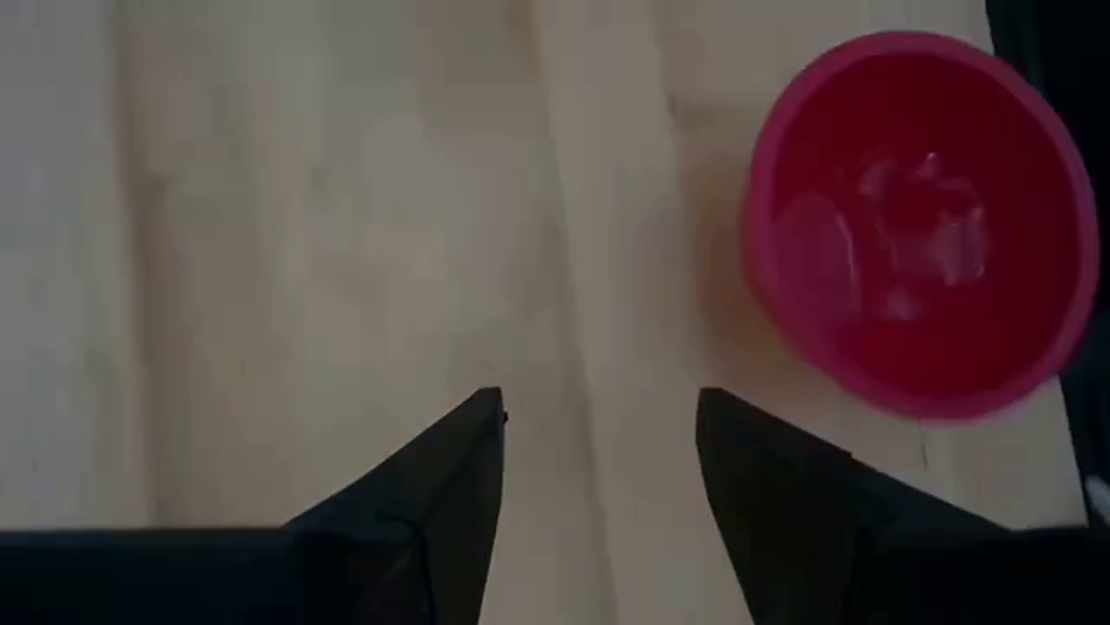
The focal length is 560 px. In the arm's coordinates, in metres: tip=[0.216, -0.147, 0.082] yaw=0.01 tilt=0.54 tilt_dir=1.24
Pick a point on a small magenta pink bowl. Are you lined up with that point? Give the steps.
Small magenta pink bowl: pixel (918, 223)
Where the gripper would land: (539, 411)
Gap right in the picture ≈ 0.138 m
Gap up in the picture ≈ 0.069 m
Picture right, in the arm's axes = (cos(yaw), sin(yaw)) = (cos(0.01), sin(0.01)) = (1.000, 0.010)
Picture up, in the arm's axes = (-sin(yaw), cos(yaw)) = (-0.010, 1.000)
Move = gap right × picture right + gap up × picture up = 0.138 × (1.000, 0.010) + 0.069 × (-0.010, 1.000) = (0.137, 0.070) m
Target = tip + move = (0.216, -0.147) + (0.137, 0.070) = (0.353, -0.077) m
Distance to move = √(0.137² + 0.070²) = 0.154 m
Lined up (within 0.02 m)? 0.154 ≥ 0.02, so no
